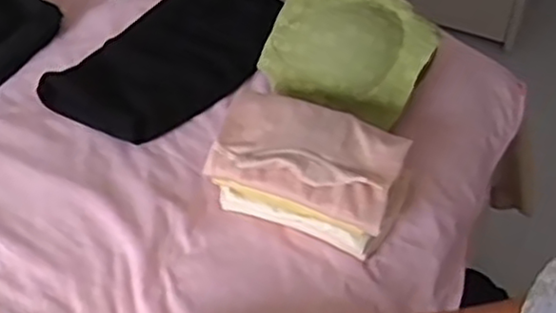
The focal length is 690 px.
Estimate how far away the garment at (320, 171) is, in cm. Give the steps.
Edge pixels: (220, 127), (392, 186)
Physical size ≈ 18.4 cm
Size in pixels = sqrt((392 - 220)^2 + (186 - 127)^2) = 182 px
Distance = focal length * physical size / size in pixels = 690 * 18.4 / 182 = 69.8 cm
